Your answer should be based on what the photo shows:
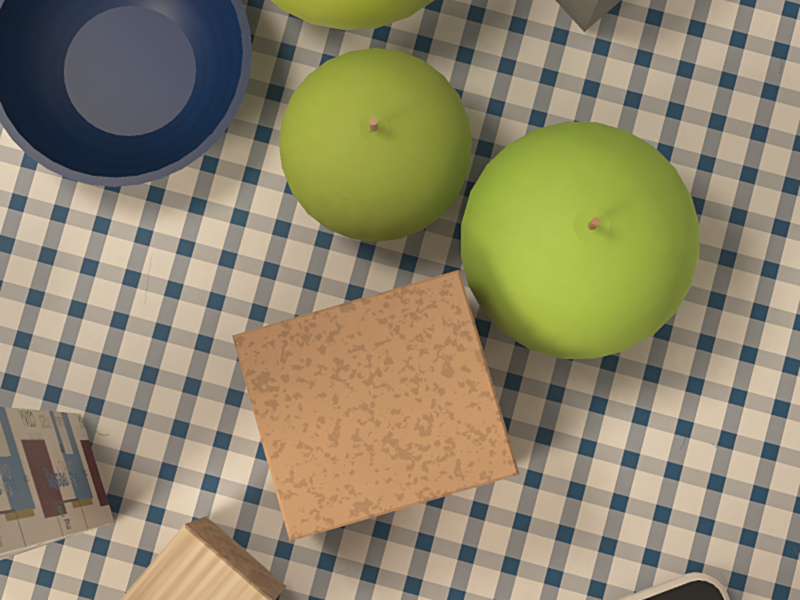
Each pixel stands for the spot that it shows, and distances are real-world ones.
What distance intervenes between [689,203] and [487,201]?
6.4cm

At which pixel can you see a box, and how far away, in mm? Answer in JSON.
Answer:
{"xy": [375, 405], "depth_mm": 477}

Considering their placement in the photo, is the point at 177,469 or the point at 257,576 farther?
the point at 177,469

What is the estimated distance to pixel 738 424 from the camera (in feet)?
1.783

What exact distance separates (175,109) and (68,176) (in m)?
0.049

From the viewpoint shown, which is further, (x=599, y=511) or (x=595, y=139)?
(x=599, y=511)

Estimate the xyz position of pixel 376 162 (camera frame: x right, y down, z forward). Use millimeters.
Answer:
(-7, -43, 494)

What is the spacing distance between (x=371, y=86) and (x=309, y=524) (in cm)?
13.7

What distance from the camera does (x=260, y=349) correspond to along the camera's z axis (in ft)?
1.571

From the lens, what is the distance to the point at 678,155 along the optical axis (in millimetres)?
552

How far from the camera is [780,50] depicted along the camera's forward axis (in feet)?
1.820

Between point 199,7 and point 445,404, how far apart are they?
16.9cm

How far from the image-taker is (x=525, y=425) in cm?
54.4

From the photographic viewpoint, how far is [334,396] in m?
0.477

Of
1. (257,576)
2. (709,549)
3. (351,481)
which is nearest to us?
(351,481)

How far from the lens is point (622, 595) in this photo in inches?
21.19

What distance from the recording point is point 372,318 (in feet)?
1.573

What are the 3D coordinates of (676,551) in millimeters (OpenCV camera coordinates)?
(94, 85, 540)
